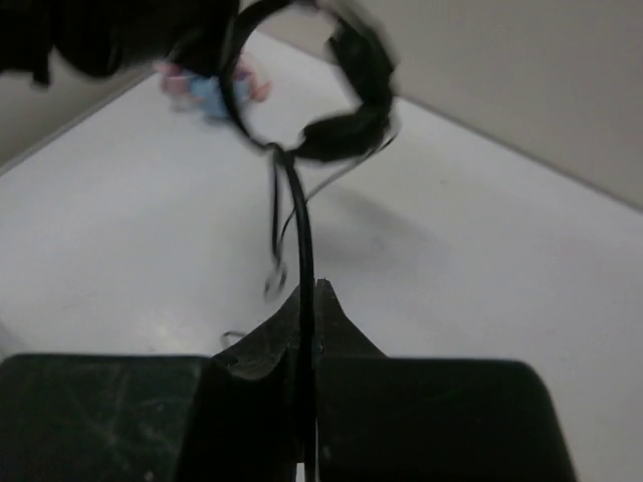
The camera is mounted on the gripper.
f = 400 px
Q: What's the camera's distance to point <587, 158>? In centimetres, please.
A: 64
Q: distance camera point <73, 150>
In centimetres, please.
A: 64
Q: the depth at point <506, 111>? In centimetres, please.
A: 66
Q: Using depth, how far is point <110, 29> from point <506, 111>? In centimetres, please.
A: 62
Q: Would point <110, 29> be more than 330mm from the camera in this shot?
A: no
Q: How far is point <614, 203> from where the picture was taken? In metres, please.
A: 0.66
